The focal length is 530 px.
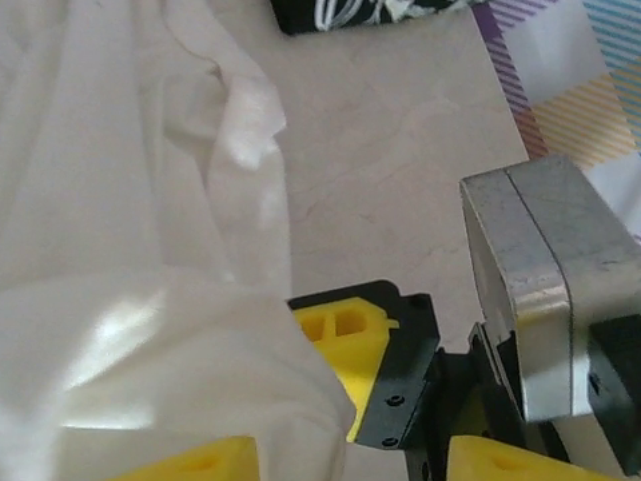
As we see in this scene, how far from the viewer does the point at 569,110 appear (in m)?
0.562

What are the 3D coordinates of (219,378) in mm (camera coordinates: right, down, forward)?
(-26, 36, 135)

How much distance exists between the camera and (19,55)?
239mm

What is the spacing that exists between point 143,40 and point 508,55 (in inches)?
17.45

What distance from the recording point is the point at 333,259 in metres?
0.327

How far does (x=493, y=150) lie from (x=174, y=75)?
1.023ft

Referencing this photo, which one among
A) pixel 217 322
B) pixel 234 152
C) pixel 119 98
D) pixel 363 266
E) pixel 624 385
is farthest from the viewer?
pixel 363 266

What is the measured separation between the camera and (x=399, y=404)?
17.1 cm

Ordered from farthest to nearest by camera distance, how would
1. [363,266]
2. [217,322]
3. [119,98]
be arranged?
[363,266], [119,98], [217,322]

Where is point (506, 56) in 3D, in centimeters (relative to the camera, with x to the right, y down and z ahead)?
(21.0, -20.7, 58.7)

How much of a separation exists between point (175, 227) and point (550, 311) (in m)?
0.211

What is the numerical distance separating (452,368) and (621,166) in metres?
0.481

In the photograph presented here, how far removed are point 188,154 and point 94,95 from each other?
51 millimetres

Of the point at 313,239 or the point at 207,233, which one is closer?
the point at 207,233

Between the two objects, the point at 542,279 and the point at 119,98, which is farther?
the point at 119,98

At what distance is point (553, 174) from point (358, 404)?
0.327 feet

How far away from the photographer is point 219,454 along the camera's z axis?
0.081 metres

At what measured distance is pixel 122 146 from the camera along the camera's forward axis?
256mm

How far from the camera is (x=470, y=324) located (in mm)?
402

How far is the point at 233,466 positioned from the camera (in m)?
0.077

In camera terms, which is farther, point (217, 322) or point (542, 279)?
point (217, 322)

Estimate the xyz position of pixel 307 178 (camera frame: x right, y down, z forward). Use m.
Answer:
(-0.008, -0.038, 0.330)

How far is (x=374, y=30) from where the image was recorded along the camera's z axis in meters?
0.410
